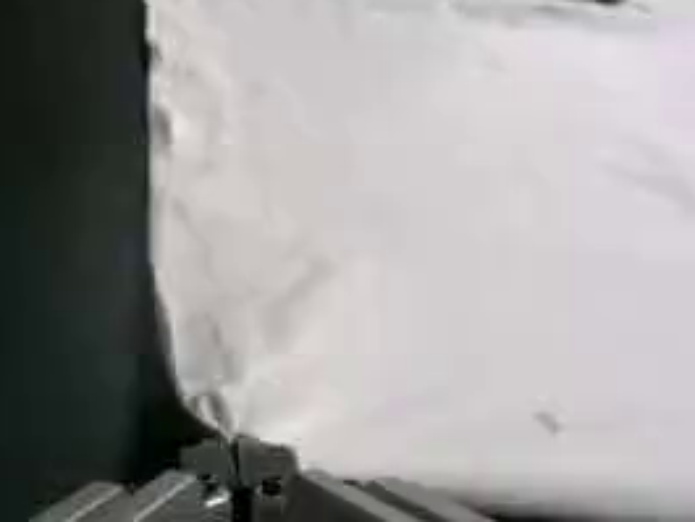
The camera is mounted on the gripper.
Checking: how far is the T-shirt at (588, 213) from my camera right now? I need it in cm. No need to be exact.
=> Approx. 43 cm.
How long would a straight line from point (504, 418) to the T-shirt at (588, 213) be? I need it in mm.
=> Approx. 158 mm.
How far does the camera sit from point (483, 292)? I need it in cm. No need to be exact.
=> Approx. 36 cm.
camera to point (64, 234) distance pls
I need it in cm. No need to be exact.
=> Approx. 34 cm.
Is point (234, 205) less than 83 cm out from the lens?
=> Yes.
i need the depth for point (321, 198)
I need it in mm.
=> Approx. 393 mm.
